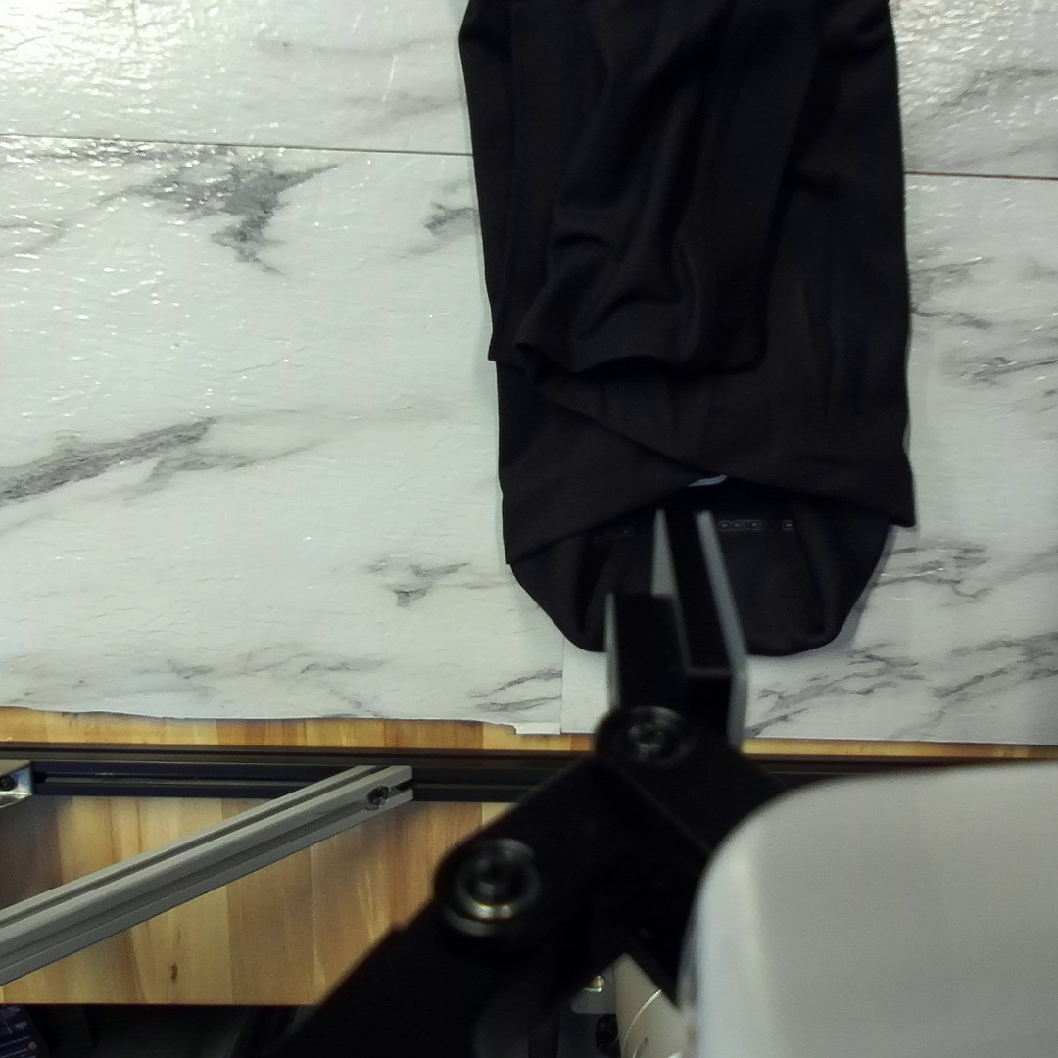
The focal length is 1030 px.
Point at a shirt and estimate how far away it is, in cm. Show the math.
Pixel: (707, 420)
Endpoints: (492, 334), (909, 314)
Size in pixels = sqrt((909 - 492)^2 + (334 - 314)^2) = 417 px
Actual size ≈ 18.8 cm
Depth = focal length * actual size / size in pixels = 1030 * 18.8 / 417 = 46.4 cm
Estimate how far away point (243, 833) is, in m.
0.456
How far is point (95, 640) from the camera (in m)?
0.507
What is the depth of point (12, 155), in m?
0.447
